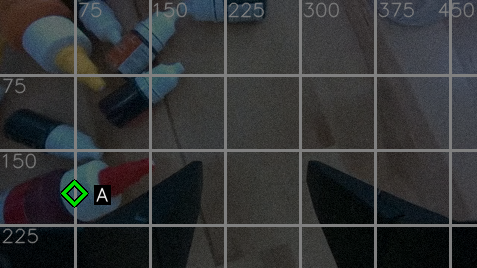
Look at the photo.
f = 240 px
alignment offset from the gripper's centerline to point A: 3.4 in left / 0.4 in down.
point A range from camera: 4.4 in.
